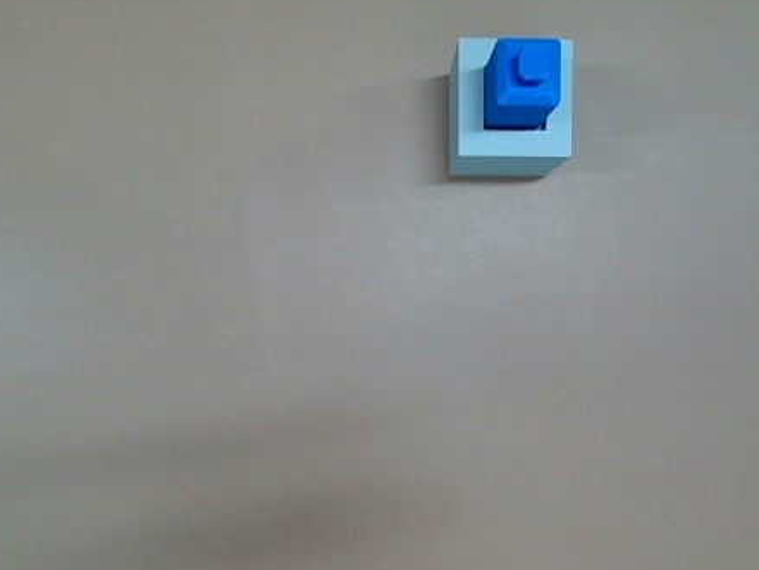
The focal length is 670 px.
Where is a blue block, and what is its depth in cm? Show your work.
Pixel: (524, 66)
Endpoints: (522, 38), (522, 128)
Size in pixels = 128 - 38 = 90 px
True size ≈ 6.3 cm
Distance = focal length · true size / size in pixels = 670 · 6.3 / 90 = 46.9 cm
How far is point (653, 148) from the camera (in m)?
0.608
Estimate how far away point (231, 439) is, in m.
0.614
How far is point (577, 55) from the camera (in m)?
0.595
